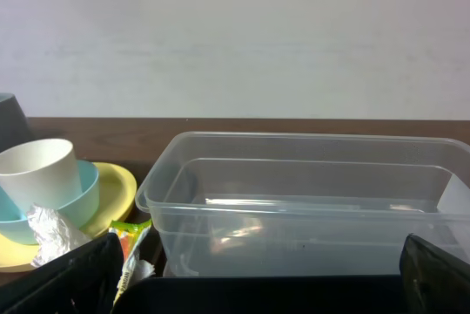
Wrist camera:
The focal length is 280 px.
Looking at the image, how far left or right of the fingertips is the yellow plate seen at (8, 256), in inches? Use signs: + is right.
-10.2
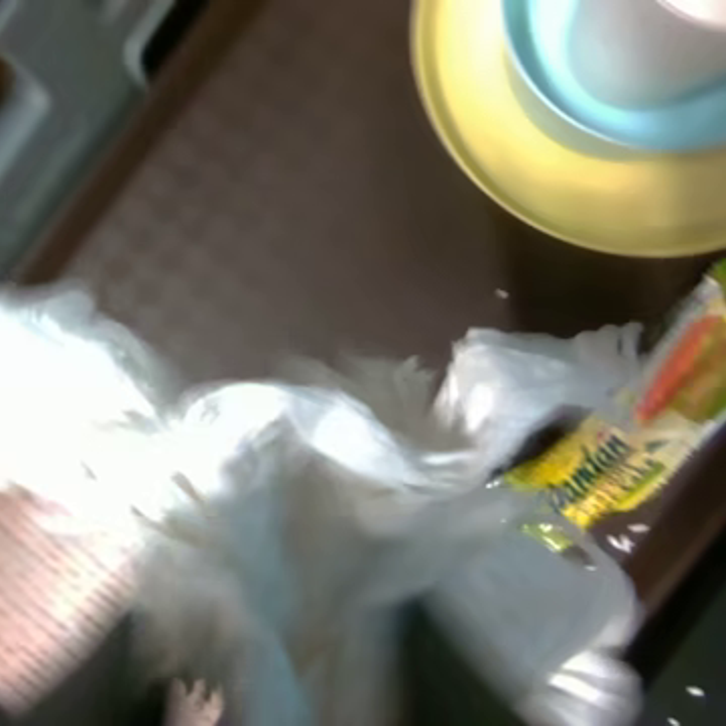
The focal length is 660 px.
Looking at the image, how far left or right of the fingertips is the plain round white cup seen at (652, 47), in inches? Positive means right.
4.9
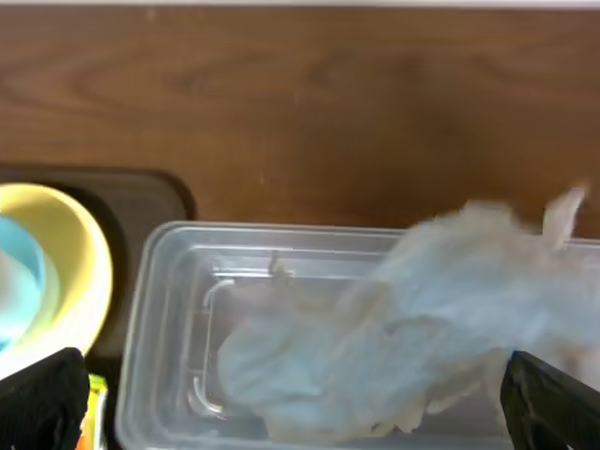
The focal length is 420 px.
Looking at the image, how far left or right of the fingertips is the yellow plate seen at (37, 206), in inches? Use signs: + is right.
-8.9
